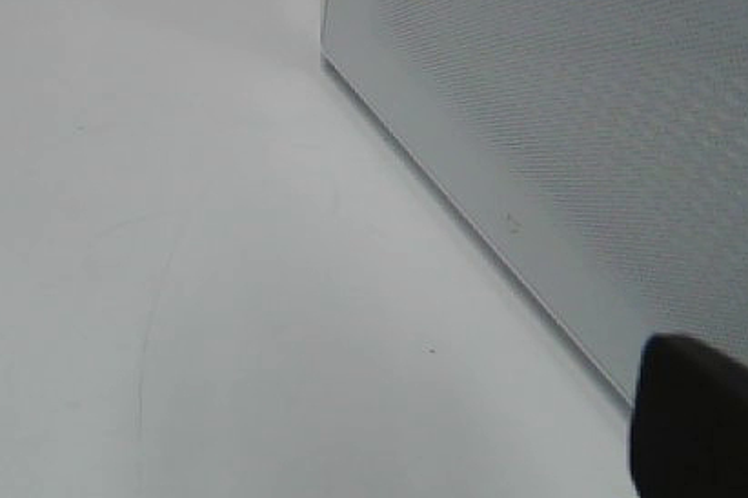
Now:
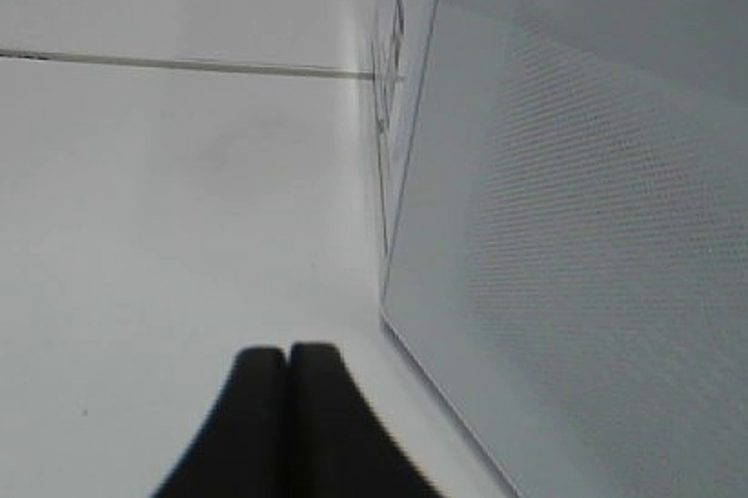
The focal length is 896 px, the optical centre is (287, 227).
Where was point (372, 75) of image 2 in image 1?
out of view
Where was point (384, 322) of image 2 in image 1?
[324, 59]
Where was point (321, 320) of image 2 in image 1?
[272, 64]
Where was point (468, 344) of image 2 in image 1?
[387, 61]
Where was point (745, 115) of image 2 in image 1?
out of view
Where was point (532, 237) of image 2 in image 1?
out of view
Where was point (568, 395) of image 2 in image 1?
[456, 79]
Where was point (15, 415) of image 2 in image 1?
[24, 134]
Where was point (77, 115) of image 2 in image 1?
out of view
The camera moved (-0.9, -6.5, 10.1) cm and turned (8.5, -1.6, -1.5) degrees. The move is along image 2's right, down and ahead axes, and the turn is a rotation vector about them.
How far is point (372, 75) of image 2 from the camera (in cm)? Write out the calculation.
In image 1: out of view, so can't triangulate
Depth by eye ≈ 62.9 cm
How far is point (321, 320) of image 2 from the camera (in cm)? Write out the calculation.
In image 1: (272, 64)
Lens distortion: small
Without the rotation = (272, 64) rotated by (-8.5, 1.6, 1.5) degrees = (300, 199)
Shift in y = 199 − 320 = -121 px
Pixels from centre = 199 − 227 = -28 px
Depth = (focal length × move down − pixels from centre × move ahead) / shift = (896 × (-6.5) − (-28) × 10.1) / (-121) = (-5824 − (-282.8)) / (-121) = -5541.2 / (-121) = 45.8 cm
